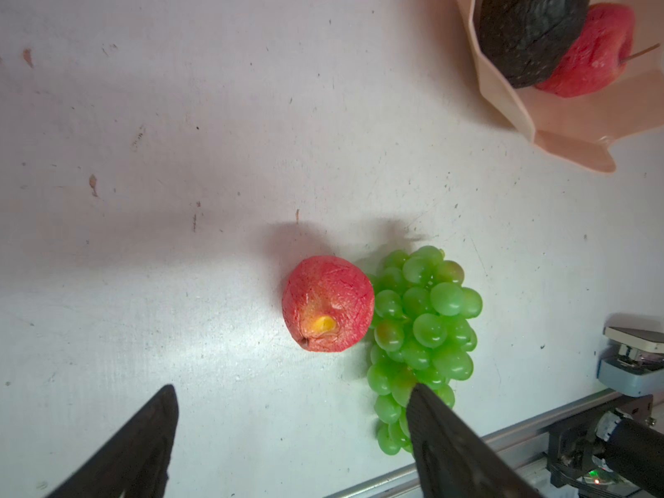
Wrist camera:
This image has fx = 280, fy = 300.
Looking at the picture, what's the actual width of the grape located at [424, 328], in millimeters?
It measures about 17 mm.
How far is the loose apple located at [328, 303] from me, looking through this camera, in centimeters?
The depth is 15.6 cm.
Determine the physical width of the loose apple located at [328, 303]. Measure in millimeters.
Somewhere near 54 mm.
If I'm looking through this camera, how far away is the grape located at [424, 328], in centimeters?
Approximately 16.2 cm.
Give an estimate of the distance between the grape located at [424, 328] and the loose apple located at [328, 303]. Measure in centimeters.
My estimate is 5.8 cm.
